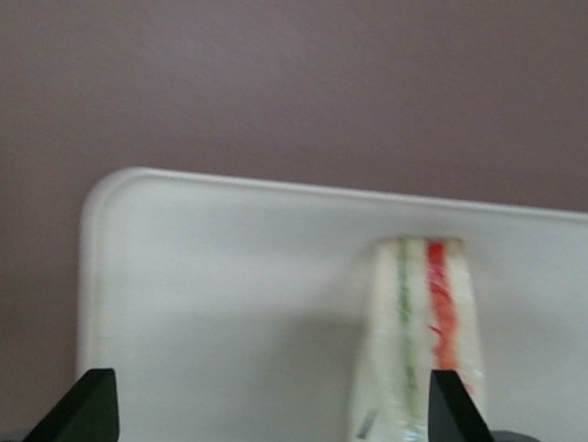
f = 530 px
In this picture, how far from the camera is the sandwich at (x=410, y=371) in m?
=> 0.269 meters
between pixel (x=419, y=314) and pixel (x=290, y=379) which is further from camera
=> pixel (x=290, y=379)
Find the distance between pixel (x=114, y=2) and the camera. Use m.
=> 0.288 meters
Looking at this photo, what's the depth of pixel (x=371, y=288) in m?
=> 0.309 meters
Estimate how far pixel (x=419, y=314) lies from pixel (x=114, y=2) in the physical scene. Use m.
=> 0.233 meters
need distance the sandwich at (x=410, y=371) to pixel (x=40, y=28)
Use m.
=> 0.270 meters
